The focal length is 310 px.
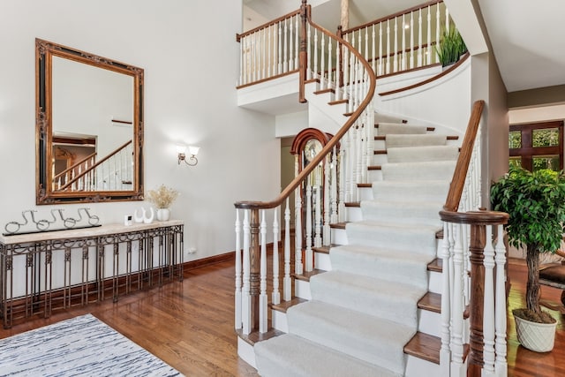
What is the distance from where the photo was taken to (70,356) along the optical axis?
2.29m

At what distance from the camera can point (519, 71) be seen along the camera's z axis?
353cm

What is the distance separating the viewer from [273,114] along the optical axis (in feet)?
20.1

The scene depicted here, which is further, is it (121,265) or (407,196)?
(121,265)

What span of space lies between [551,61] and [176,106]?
451 cm

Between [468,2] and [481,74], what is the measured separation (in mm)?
1083

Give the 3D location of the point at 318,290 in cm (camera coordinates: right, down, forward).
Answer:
(28, 80, 240)

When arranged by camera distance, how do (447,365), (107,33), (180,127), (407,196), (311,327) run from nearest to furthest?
(447,365), (311,327), (407,196), (107,33), (180,127)

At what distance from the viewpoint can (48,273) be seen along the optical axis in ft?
10.8

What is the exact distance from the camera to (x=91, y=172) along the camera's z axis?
3654 millimetres

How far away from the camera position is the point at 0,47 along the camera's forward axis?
300 centimetres

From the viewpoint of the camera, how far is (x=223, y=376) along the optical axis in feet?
6.72

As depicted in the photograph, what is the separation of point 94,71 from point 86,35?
1.32 feet

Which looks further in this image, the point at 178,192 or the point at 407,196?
the point at 178,192

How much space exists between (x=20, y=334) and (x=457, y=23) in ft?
14.3

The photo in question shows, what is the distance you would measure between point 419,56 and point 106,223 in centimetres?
483

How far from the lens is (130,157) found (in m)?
3.97

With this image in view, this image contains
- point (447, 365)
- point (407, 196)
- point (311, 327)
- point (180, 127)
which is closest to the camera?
point (447, 365)

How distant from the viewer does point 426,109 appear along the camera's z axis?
4.34 m

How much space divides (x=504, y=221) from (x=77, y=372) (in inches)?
108

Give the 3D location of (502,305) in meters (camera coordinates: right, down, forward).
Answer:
(1.02, 0.54, 1.43)

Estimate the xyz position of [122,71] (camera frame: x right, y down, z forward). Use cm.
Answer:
(-201, -148, 388)

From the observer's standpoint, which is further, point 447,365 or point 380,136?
point 380,136
